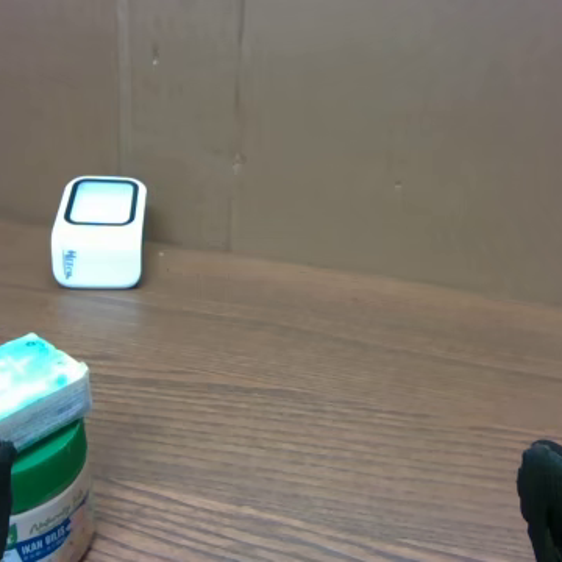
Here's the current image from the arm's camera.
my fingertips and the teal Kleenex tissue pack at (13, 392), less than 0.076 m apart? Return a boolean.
false
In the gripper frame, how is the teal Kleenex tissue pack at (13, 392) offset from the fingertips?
left 0.114 m, down 0.063 m, forward 0.104 m
